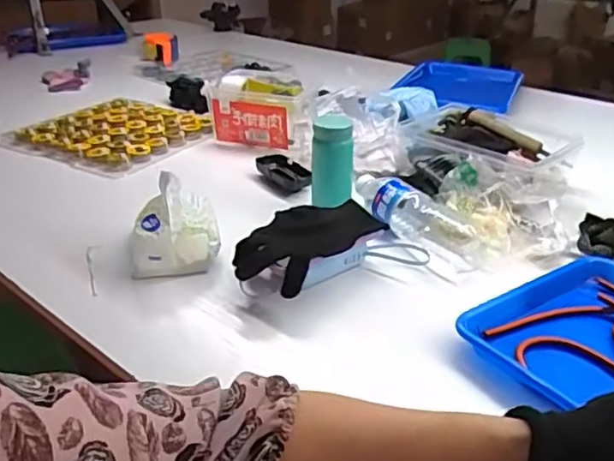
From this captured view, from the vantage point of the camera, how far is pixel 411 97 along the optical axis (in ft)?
3.873

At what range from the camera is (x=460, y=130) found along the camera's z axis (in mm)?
1008

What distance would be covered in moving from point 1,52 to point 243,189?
109.6 cm

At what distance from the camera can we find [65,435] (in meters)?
0.255

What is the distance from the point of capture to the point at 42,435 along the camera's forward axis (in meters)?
0.245

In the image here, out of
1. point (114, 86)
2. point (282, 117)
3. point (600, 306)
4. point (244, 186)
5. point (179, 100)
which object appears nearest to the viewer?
point (600, 306)

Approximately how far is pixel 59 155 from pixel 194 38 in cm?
124.3

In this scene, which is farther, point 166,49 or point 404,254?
point 166,49

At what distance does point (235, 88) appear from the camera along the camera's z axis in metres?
1.092

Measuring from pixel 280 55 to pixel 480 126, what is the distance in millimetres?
878

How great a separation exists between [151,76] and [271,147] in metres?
0.576

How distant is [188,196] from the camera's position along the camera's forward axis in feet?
2.540

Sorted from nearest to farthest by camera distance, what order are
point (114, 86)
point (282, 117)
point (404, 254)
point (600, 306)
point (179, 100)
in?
1. point (600, 306)
2. point (404, 254)
3. point (282, 117)
4. point (179, 100)
5. point (114, 86)

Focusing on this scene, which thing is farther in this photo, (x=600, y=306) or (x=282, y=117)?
(x=282, y=117)

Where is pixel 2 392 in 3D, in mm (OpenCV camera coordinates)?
(-119, 64, 239)

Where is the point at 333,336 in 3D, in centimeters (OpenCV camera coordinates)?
(2.8, 11.0, 63.4)

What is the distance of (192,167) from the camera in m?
1.014

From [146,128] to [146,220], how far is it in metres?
0.466

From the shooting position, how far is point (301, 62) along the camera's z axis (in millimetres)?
1725

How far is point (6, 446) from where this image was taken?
0.229 meters

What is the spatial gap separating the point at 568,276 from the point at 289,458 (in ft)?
1.566

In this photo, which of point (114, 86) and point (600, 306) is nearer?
point (600, 306)

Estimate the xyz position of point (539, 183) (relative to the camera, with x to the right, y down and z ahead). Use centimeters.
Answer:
(34.2, -6.9, 89.1)
